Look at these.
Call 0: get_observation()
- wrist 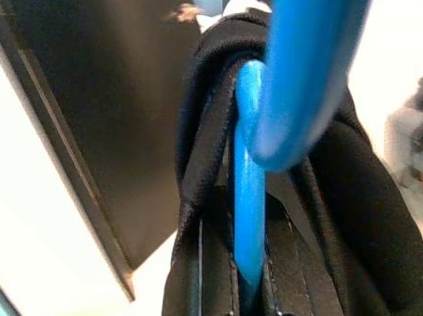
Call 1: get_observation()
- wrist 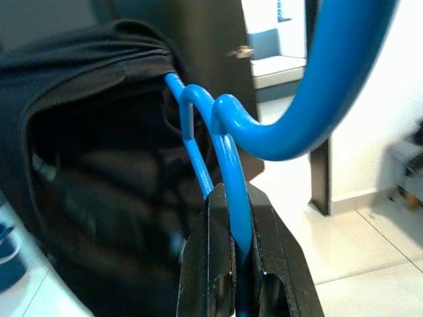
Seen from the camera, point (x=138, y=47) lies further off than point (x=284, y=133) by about 90 mm.
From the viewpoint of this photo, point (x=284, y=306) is 62 mm away.
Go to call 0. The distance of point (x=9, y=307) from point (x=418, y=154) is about 1325 mm.
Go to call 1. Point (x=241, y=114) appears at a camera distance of 73 mm.
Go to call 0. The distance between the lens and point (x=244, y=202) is 70 mm.
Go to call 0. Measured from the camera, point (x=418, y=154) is 1152 mm away.
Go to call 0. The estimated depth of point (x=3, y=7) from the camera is 911 mm.
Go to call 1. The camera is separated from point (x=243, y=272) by 72 mm.
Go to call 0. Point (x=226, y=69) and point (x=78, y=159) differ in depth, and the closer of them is point (x=226, y=69).
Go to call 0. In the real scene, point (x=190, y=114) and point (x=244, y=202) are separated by 38 mm, point to point.
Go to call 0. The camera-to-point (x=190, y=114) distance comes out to 101 mm.
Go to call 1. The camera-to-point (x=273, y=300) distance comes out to 64 mm.
